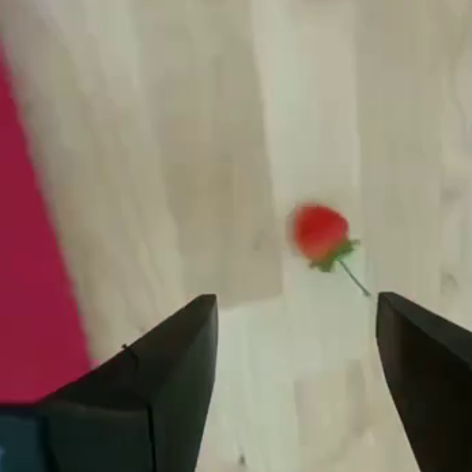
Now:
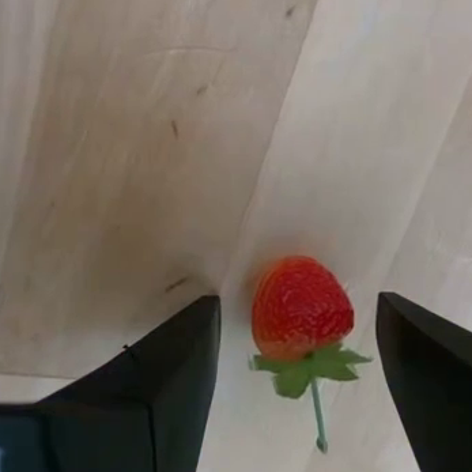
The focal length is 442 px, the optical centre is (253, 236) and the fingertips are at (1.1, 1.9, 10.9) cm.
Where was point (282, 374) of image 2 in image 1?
[321, 264]
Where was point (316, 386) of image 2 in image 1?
[343, 262]
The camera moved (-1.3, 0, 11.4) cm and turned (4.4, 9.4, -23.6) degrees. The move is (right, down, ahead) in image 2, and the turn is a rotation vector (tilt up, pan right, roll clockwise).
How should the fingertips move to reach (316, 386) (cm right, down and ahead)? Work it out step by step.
Same point in image 1: (343, 262)
Lens distortion: small
With the camera's turn undone = (343, 262) rotated by (-4.4, -9.4, 23.6) degrees = (247, 314)
Shift in y = 314 - 386 = -72 px
Pixels from centre = 314 - 236 = 78 px
Depth = (focal length * move down - pixels from centre * move ahead) / shift = (442 * 0 - 78 * 11.4) / (-72) = (0 - 889.2) / (-72) = -889.2 / (-72) = 12.4 cm
Right of the camera = (x - centre x) * depth / focal length = (316 - 253) * 12.4 / 442 = 1.8 cm
Down from the camera = (y - centre y) * depth / focal length = (386 - 236) * 12.4 / 442 = 4.2 cm
Offset = (right, down, depth) - fingertips = (1.8, 4.2, 12.4) - (1.1, 1.9, 10.9) = (0.7, 2.3, 1.5) cm
Would closing now pinch that exact spot? no
